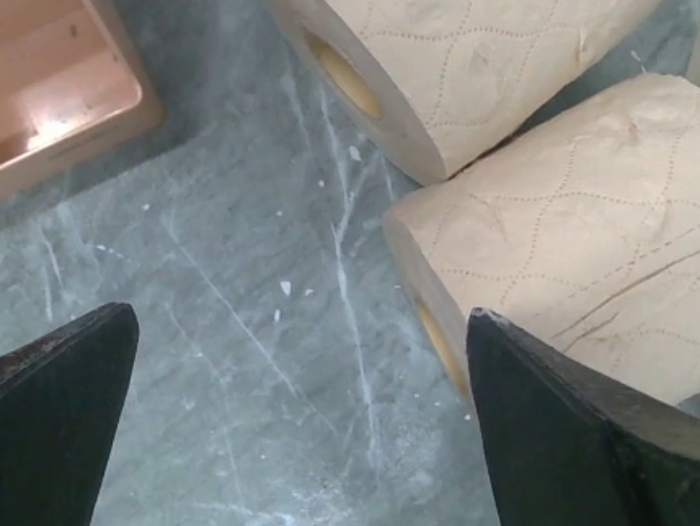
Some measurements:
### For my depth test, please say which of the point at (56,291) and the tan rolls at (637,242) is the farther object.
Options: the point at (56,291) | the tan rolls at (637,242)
the point at (56,291)

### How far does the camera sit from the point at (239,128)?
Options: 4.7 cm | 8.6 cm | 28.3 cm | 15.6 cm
28.3 cm

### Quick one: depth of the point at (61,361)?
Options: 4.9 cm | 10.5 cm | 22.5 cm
10.5 cm

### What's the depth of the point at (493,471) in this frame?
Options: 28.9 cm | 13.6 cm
13.6 cm

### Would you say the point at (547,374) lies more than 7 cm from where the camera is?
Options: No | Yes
Yes

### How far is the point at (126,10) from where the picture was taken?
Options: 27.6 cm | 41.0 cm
27.6 cm

